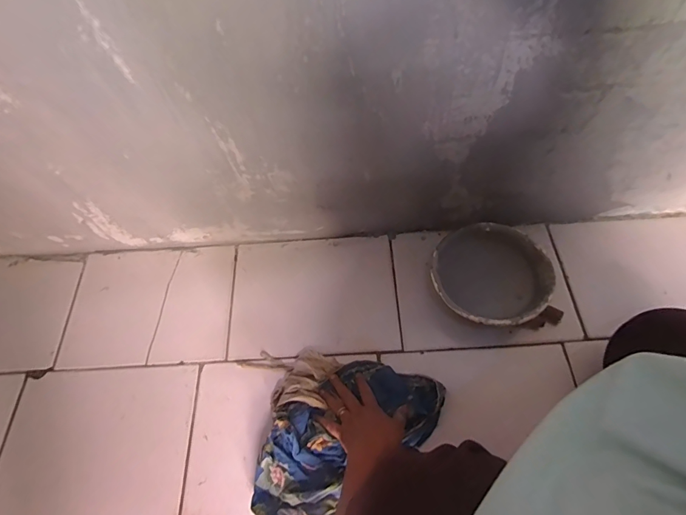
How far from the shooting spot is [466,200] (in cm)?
71.6

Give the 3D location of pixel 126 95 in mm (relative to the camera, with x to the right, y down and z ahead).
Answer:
(-277, -208, 487)

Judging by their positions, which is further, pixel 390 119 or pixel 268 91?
pixel 390 119

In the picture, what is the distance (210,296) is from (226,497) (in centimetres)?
34.2

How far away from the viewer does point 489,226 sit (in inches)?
28.12

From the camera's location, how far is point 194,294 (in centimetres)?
75.2

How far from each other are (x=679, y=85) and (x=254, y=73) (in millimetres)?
559

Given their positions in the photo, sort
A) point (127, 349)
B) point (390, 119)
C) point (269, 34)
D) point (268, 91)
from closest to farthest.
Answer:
point (269, 34), point (268, 91), point (390, 119), point (127, 349)

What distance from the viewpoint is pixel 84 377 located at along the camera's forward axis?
2.220ft

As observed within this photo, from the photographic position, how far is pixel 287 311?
73.6cm

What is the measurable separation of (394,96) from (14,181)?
0.616 meters

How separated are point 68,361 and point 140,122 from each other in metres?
0.469

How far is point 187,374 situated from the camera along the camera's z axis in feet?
2.223

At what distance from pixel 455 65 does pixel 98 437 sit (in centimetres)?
78.8

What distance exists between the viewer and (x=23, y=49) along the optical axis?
0.429 m

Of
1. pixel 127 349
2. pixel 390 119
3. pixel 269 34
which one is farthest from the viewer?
pixel 127 349

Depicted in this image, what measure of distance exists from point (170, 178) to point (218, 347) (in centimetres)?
30.8

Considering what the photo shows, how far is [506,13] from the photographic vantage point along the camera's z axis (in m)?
0.419

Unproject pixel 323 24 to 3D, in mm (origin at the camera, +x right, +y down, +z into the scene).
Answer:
(-22, -257, 421)

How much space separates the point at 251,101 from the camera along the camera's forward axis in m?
0.504

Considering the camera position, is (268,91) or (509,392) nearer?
(268,91)

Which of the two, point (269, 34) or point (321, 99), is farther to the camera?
point (321, 99)

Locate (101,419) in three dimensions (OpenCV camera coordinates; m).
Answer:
(-0.414, 0.277, 0.652)
